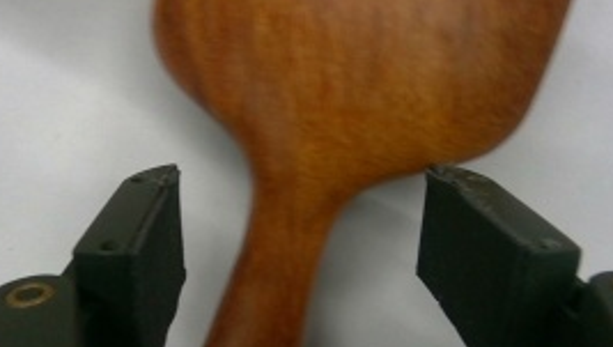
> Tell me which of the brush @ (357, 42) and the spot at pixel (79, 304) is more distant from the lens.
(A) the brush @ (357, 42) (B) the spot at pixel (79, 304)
A
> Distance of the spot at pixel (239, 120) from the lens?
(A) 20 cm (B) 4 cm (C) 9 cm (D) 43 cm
C
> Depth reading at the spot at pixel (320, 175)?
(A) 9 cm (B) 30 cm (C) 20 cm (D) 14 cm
A
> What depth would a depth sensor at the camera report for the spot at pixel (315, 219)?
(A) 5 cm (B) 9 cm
B
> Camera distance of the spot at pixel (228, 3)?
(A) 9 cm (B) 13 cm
A
